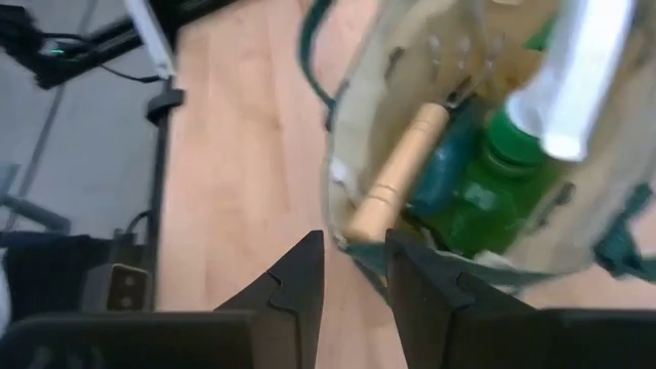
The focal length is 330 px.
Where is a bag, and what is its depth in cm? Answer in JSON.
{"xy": [581, 236], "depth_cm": 11.5}
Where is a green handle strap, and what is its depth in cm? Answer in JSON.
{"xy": [309, 30], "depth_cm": 22.1}
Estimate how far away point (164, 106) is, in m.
0.436
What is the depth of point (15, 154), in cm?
210.7
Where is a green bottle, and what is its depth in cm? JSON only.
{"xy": [510, 173], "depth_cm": 16.4}
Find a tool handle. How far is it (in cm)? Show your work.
Position in the image: (376, 213)
Endpoints: (383, 166), (413, 183)
Apparent span = sqrt((413 - 383)^2 + (183 - 166)^2) = 34 px
True span ≈ 1.6 cm
Distance from the camera = focal length * true span / apparent span = 330 * 1.6 / 34 = 15.5 cm
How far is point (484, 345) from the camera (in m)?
0.052
